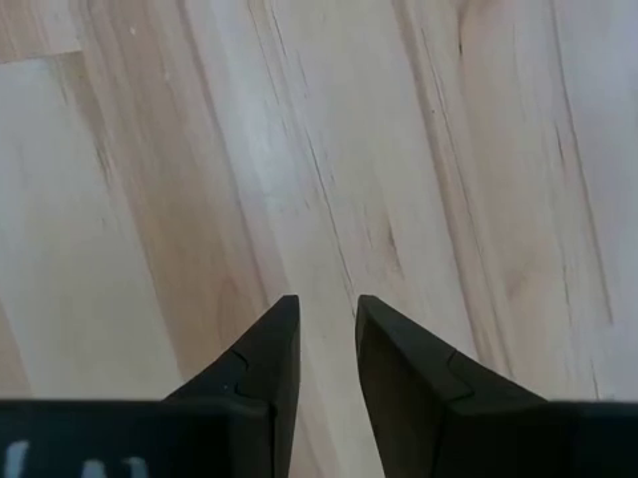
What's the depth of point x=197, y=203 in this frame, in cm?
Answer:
14.1
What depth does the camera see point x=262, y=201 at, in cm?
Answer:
14.8
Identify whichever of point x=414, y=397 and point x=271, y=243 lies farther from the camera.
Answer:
point x=271, y=243
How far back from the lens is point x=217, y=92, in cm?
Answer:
14.3
